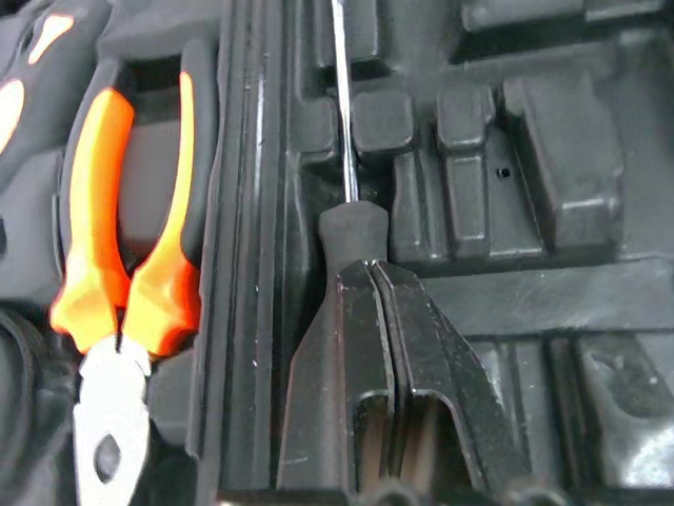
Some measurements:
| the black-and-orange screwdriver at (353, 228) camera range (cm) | 10.9 |
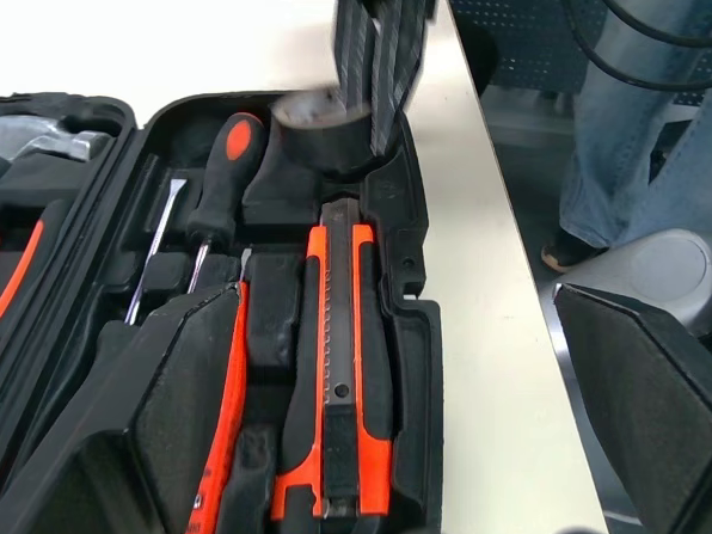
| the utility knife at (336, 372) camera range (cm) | 17.4 |
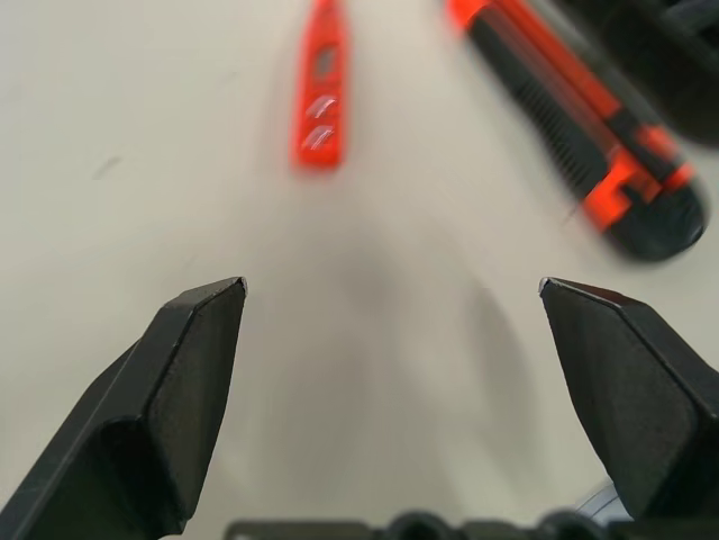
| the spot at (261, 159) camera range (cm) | 14.4 |
